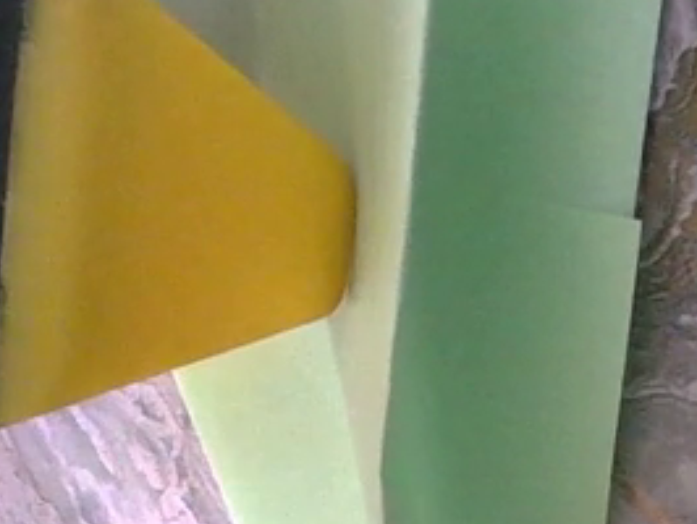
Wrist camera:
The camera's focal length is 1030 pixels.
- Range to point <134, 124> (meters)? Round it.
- I'd say 0.08 meters.
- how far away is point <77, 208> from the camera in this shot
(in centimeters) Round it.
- I'd say 8 centimeters.
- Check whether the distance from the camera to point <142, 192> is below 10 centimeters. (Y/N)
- Y
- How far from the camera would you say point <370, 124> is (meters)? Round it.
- I'd say 0.11 meters.
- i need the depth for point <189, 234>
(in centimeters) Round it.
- Close to 8 centimeters.
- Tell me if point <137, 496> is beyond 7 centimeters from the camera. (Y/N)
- Y
